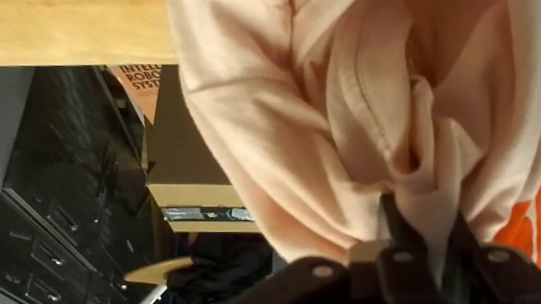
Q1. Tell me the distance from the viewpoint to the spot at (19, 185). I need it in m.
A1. 1.26 m

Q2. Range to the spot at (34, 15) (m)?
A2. 0.45 m

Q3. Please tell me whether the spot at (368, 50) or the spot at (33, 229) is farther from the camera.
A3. the spot at (33, 229)

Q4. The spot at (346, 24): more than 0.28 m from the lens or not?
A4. no

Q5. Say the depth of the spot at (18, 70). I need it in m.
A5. 1.29 m

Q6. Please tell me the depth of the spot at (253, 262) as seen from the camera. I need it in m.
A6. 1.31 m

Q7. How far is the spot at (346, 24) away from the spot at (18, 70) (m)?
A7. 1.26 m

